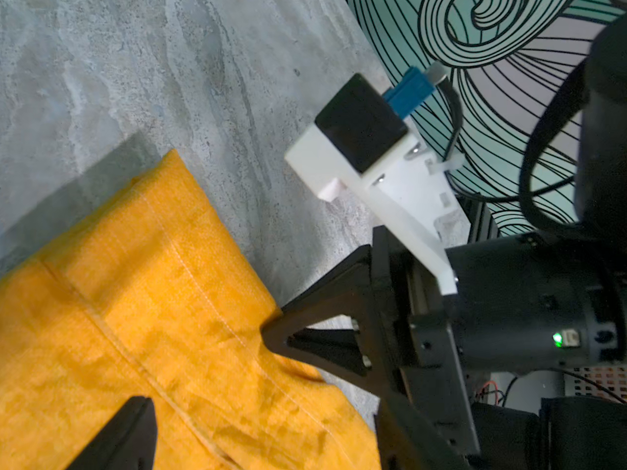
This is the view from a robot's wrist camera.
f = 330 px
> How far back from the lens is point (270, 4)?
274 millimeters
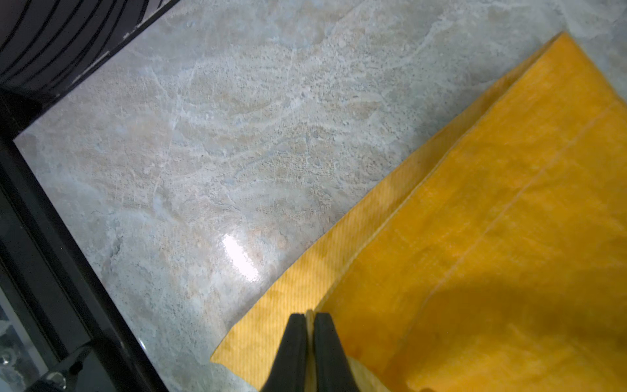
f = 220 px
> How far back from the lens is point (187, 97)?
160 millimeters
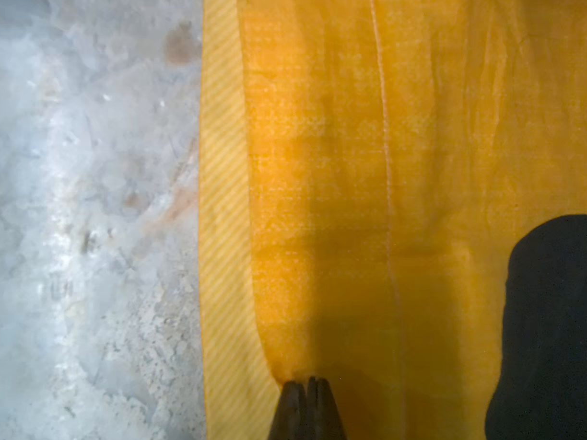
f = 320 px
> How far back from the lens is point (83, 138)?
90 millimeters
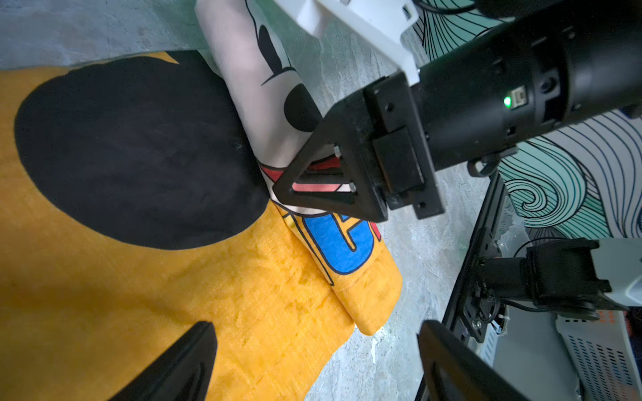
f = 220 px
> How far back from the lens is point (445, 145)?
123 millimeters
